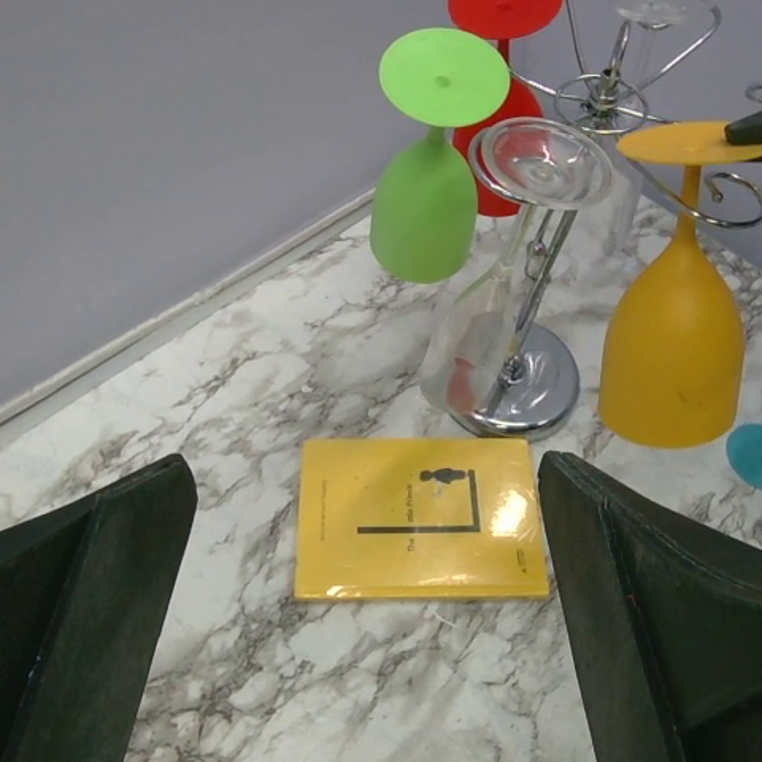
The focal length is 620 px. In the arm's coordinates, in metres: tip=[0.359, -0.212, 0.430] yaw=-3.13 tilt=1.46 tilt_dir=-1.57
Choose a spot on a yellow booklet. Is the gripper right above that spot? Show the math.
Yellow booklet: at (402, 516)
Going straight down, the gripper lands at: (370, 701)
Offset right in the image ≈ 0.028 m
Offset up in the image ≈ 0.147 m
Image right, in the arm's axes = (cos(yaw), sin(yaw)) = (cos(-3.13), sin(-3.13)) = (-1.000, -0.012)
Image up, in the arm's axes = (-sin(yaw), cos(yaw)) = (0.012, -1.000)
Move = offset right · image right + offset up · image up = 0.028 · (-1.000, -0.012) + 0.147 · (0.012, -1.000) = (-0.026, -0.147) m
New position = tip + move = (0.359, -0.212) + (-0.026, -0.147) = (0.333, -0.359) m
Distance to move = √((-0.026)² + (-0.147)²) = 0.149 m
Lined up (within 0.02 m)? 0.149 ≥ 0.02, so no
